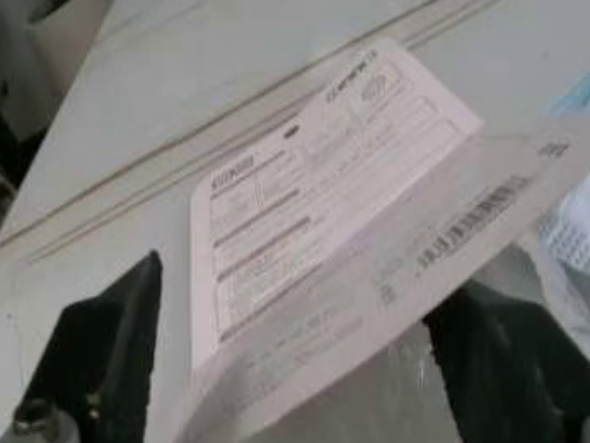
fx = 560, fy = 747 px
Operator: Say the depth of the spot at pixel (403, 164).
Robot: approximately 205 mm
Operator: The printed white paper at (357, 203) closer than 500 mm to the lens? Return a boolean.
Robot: true
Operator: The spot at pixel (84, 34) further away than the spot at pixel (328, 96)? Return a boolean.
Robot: true
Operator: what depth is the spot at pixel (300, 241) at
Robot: approximately 204 mm
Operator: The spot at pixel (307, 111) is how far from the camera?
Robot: approximately 266 mm
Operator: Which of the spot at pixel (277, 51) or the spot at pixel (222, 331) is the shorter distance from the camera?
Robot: the spot at pixel (222, 331)
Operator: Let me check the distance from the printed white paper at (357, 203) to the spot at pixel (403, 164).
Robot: approximately 19 mm
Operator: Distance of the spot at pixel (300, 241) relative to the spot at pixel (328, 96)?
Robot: approximately 79 mm
